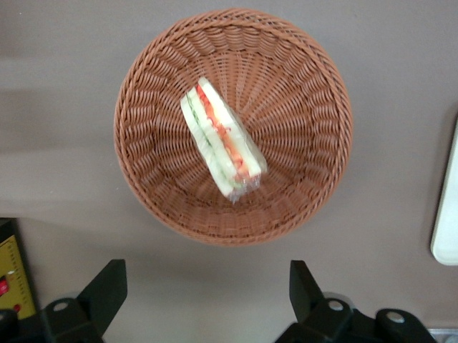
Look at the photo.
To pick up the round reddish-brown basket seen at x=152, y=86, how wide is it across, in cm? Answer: 28.8 centimetres.
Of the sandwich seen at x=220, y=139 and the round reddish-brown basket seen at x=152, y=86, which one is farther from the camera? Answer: The round reddish-brown basket.
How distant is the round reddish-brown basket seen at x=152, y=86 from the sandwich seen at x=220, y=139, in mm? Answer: 122 millimetres.
